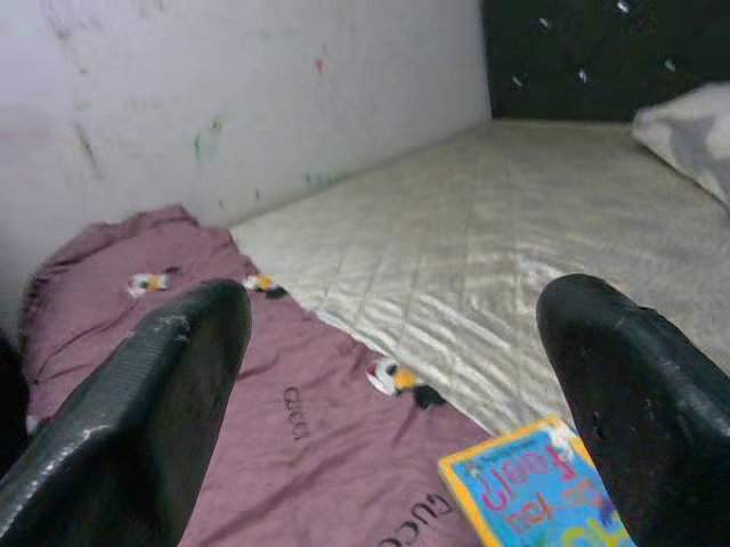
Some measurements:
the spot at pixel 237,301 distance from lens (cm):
9.7
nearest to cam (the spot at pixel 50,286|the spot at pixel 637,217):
spot at pixel 637,217
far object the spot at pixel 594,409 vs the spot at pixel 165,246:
spot at pixel 165,246
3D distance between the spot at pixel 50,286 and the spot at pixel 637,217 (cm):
122.4
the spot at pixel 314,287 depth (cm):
92.0
